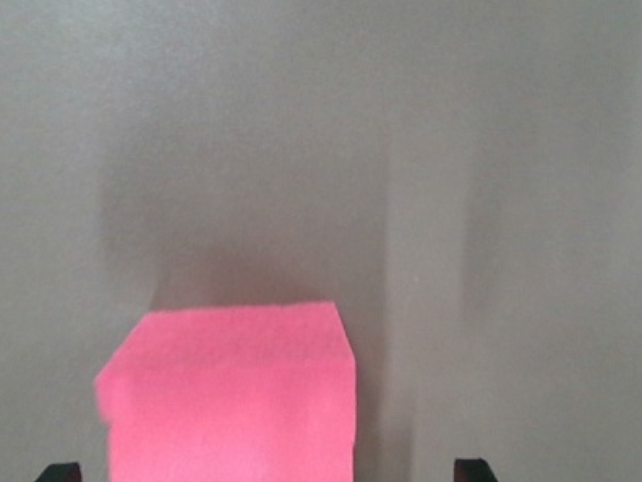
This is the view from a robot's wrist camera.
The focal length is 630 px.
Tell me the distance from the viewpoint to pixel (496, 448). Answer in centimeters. ~21.0 centimeters
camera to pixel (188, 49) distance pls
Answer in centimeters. ~18.5 centimeters
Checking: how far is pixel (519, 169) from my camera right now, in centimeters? ~19.7 centimeters
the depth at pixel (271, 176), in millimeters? ~192 millimeters
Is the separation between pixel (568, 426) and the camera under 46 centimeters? yes
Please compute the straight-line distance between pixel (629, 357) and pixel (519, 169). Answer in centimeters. ~7.4 centimeters
